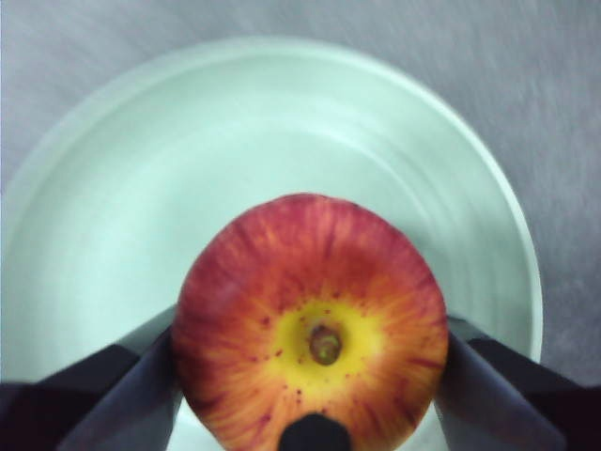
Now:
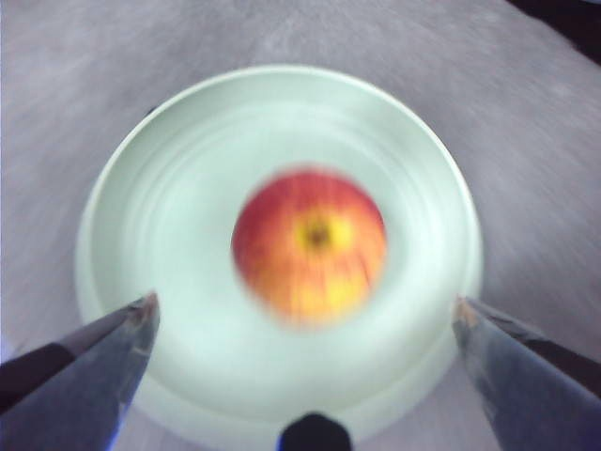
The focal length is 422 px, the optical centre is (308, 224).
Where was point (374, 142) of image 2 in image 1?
[380, 139]
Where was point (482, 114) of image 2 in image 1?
[530, 95]
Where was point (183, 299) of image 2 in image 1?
hidden
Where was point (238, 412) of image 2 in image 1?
out of view
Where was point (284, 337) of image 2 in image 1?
hidden
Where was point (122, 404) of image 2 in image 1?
on the gripper
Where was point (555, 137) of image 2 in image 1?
out of view
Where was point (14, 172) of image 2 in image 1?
out of view
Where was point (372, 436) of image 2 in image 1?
out of view
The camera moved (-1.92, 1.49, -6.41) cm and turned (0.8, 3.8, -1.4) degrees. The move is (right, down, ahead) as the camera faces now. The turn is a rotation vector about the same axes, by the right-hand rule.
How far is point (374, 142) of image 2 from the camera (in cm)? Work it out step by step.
In image 1: (380, 139)
Lens distortion: small
With the camera's turn undone = (380, 139) rotated by (-0.8, -3.8, 1.4) degrees = (353, 147)
Shift in x = 353 - 374 = -21 px
Pixels from centre = 353 - 308 = 45 px
Depth = (focal length × move right - pixels from centre × move ahead) / shift = (422 × (-1.92) - 45 × (-6.41)) / (-21) = (-810.24 - (-288.45)) / (-21) = -521.79 / (-21) = 24.8 cm
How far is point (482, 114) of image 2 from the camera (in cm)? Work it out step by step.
In image 1: (530, 95)
Lens distortion: small
With the camera's turn undone = (530, 95) rotated by (-0.8, -3.8, 1.4) degrees = (497, 110)
Shift in x = 497 - 482 = 15 px
Pixels from centre = 497 - 308 = 189 px
Depth = (focal length × move right - pixels from centre × move ahead) / shift = (422 × (-1.92) - 189 × (-6.41)) / 15 = (-810.24 - (-1211.49)) / 15 = 401.25 / 15 = 26.8 cm
